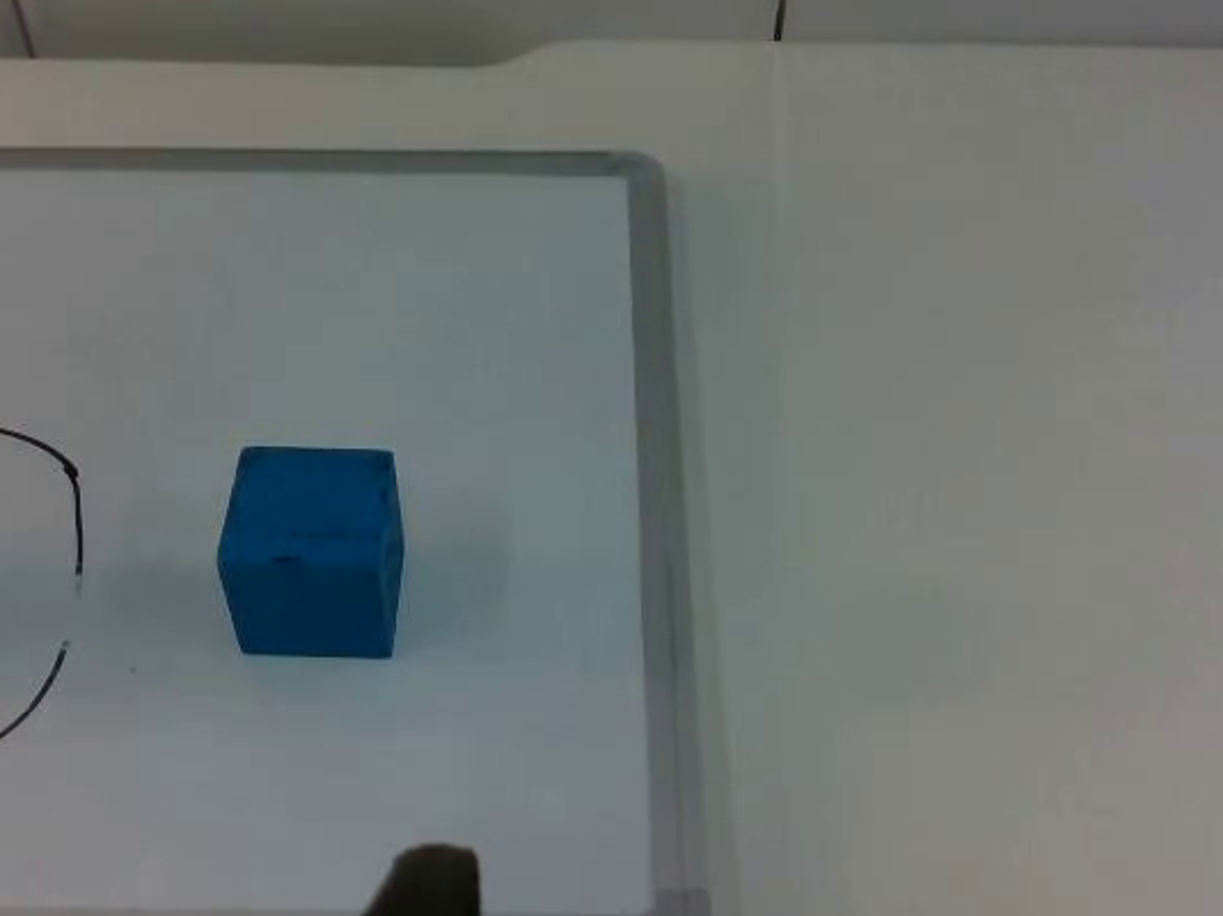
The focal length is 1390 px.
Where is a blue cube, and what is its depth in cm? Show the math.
Position in the image: (310, 553)
Endpoints: (308, 656), (314, 450)
Apparent size = √((314 - 308)² + (656 - 450)²) = 206 px
True size ≈ 6.7 cm
Depth = focal length × true size / apparent size = 1390 × 6.7 / 206 = 45.2 cm
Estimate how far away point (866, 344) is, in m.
0.561
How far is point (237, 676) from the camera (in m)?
0.456
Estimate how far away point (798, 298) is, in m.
0.579
